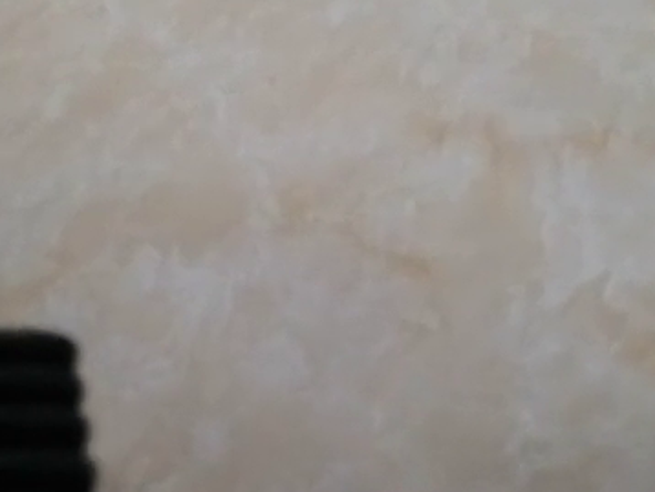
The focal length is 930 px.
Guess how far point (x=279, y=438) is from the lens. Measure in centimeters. 27.4 centimeters
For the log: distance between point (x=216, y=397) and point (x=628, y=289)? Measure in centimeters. 13.0 centimeters
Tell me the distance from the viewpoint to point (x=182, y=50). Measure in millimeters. 412 millimeters
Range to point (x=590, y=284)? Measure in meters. 0.272 meters
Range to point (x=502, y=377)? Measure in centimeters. 26.3 centimeters
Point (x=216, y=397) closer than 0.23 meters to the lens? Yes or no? No
